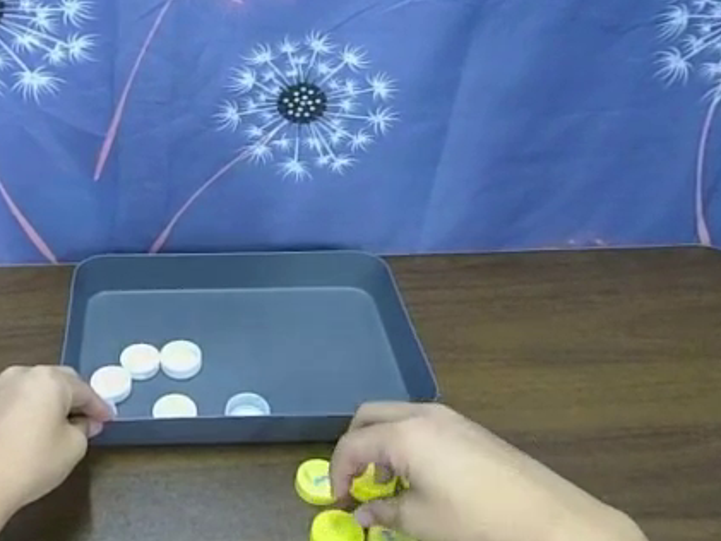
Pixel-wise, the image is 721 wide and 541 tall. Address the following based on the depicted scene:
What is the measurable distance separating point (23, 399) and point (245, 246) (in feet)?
1.108

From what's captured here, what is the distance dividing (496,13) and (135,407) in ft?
1.422

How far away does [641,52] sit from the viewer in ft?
2.338

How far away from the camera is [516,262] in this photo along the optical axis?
822 millimetres

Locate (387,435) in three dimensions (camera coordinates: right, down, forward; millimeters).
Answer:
(11, 98, 481)

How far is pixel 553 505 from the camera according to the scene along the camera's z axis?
44.6cm

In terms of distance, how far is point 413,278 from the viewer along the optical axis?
2.572 feet

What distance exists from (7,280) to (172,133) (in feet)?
0.708

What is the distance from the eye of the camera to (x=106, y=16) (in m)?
0.554

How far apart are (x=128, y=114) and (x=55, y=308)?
0.661 feet

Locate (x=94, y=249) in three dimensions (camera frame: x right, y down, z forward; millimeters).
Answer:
(-244, -17, 714)

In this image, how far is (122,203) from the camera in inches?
26.99

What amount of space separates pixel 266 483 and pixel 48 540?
0.494 ft

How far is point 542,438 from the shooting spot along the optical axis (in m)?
0.652

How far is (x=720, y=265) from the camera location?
2.827 ft

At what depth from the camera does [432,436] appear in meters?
0.468

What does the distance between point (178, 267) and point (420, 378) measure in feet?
0.753

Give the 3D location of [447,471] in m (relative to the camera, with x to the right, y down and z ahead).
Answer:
(0.039, 0.109, 0.449)
